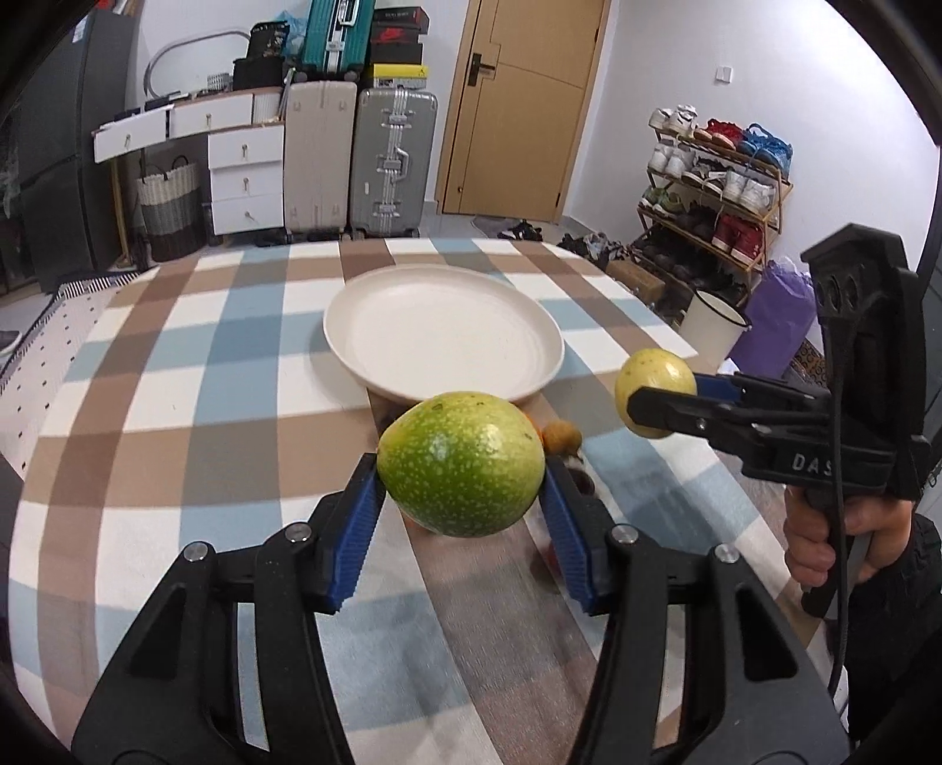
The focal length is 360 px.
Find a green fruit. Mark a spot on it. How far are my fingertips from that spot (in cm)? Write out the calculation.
Where the fingertips would meet: at (460, 463), depth ≈ 13.1 cm
Green fruit: at (459, 463), depth ≈ 10.6 cm
Forward = object depth - fingertip depth = 10.6 - 13.1 = -2.5 cm
Right of the fingertips ≈ 0.0 cm
Down from the fingertips ≈ -0.7 cm
Total distance = sqrt(forward^2 + right^2 + down^2) = sqrt((-2.5)^2 + 0.0^2 + (-0.7)^2) = 2.6 cm
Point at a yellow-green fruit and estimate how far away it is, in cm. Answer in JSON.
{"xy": [652, 368], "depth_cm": 19.8}
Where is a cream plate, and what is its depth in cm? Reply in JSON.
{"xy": [417, 333], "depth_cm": 35.8}
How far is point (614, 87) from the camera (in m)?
2.077
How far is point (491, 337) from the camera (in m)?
0.375
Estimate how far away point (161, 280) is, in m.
0.373
